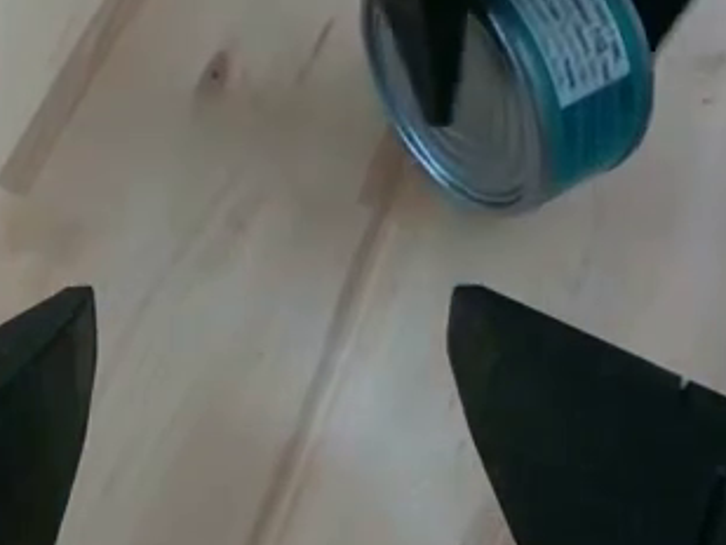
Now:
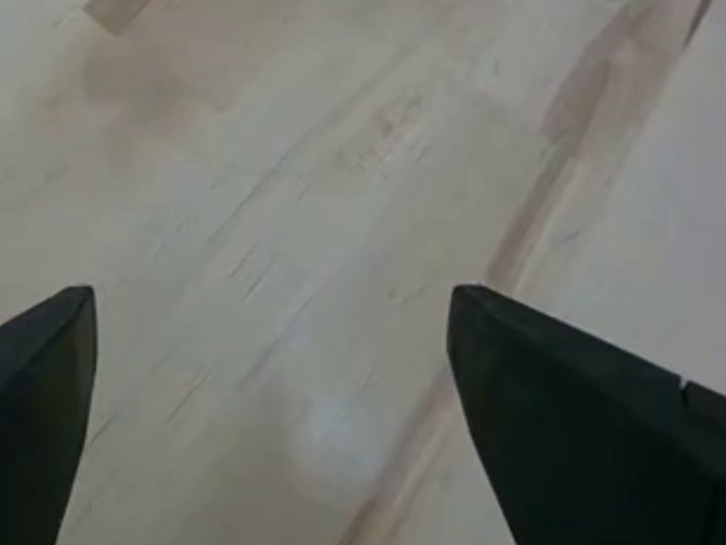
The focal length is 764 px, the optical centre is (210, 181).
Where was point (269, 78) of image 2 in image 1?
[144, 206]
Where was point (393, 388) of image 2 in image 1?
[268, 425]
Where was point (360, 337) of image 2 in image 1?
[239, 392]
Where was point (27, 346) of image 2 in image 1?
on the gripper
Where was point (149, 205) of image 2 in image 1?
hidden
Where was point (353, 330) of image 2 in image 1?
[233, 388]
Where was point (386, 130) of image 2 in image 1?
[239, 227]
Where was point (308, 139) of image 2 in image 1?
[181, 248]
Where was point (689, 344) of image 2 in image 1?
hidden
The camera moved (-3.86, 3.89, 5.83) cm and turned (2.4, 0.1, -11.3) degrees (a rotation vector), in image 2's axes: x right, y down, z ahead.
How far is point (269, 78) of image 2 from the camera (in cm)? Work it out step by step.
In image 1: (144, 206)
Lens distortion: small
Without the rotation = (144, 206) rotated by (-2.4, -0.1, 11.3) degrees = (136, 224)
Shift in y = 224 - 78 = 146 px
Pixels from centre = 224 - 181 = 43 px
Depth = (focal length * move down - pixels from centre * move ahead) / shift = (764 * 3.89 - 43 * 5.83) / 146 = (2971.96 - 250.69) / 146 = 2721.27 / 146 = 18.6 cm
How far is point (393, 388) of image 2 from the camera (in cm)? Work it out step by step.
In image 1: (268, 425)
Lens distortion: small
Without the rotation = (268, 425) rotated by (-2.4, -0.1, 11.3) degrees = (215, 467)
Shift in x = 215 - 393 = -178 px
Pixels from centre = 215 - 210 = 5 px
Depth = (focal length * move right - pixels from centre * move ahead) / shift = (764 * (-3.86) - 5 * 5.83) / (-178) = (-2949.04 - 29.15) / (-178) = -2978.19 / (-178) = 16.7 cm
